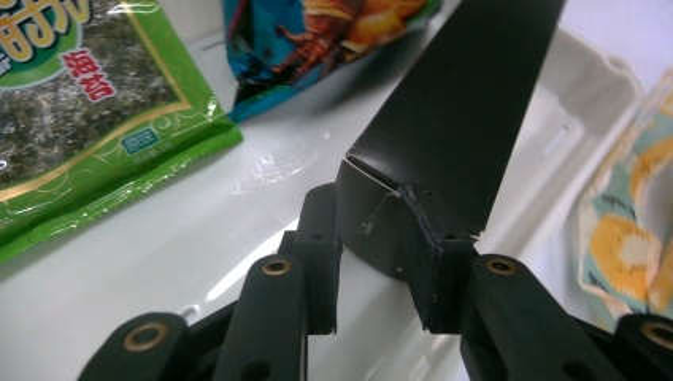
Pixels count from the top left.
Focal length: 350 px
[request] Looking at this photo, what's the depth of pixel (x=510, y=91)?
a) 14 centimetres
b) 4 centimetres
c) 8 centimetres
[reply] a) 14 centimetres
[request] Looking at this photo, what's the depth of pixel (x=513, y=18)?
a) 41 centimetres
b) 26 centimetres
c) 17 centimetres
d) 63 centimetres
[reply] c) 17 centimetres
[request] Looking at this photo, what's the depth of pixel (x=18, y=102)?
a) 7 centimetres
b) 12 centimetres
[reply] b) 12 centimetres
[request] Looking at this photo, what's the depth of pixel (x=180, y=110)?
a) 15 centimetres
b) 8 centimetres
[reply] a) 15 centimetres
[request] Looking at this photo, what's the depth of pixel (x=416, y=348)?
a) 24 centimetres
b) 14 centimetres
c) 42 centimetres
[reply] b) 14 centimetres
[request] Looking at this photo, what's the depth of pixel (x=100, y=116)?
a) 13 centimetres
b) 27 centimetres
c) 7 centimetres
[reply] a) 13 centimetres
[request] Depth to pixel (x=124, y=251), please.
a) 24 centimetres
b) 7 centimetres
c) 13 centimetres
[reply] c) 13 centimetres
